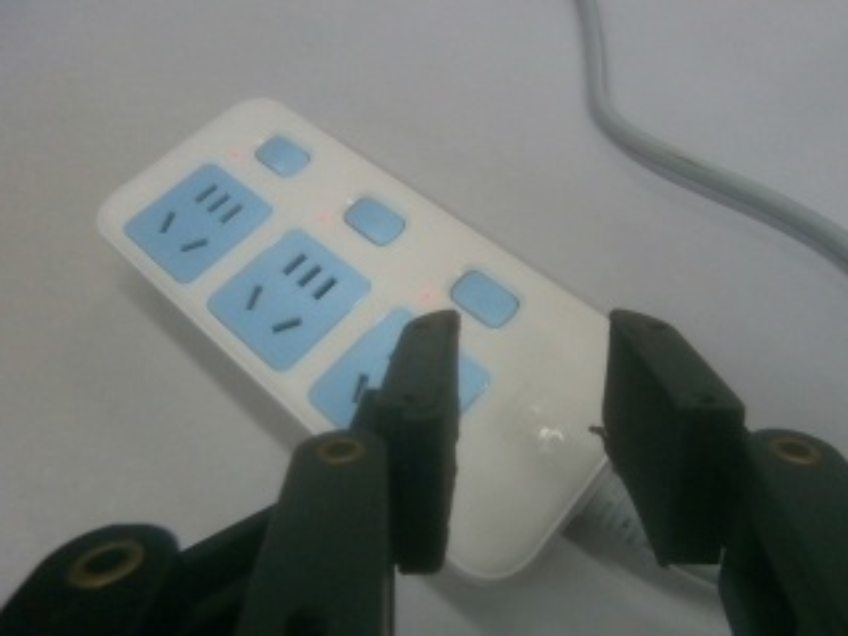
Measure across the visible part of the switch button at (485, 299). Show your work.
Actual size ≈ 1.8 cm
Opposite edges: (460, 279), (510, 319)
Size in pixels = √((510 − 460)² + (319 − 279)²) = 64 px
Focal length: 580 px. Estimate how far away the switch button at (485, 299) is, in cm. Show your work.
Depth = focal length × actual size ÷ size in pixels = 580 × 1.8 ÷ 64 = 16.3 cm
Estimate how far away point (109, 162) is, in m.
0.223
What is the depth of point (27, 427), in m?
0.173
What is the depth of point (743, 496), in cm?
6.8
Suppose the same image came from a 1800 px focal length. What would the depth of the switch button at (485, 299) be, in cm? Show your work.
Depth = focal length × actual size ÷ size in pixels = 1800 × 1.8 ÷ 64 = 50.6 cm
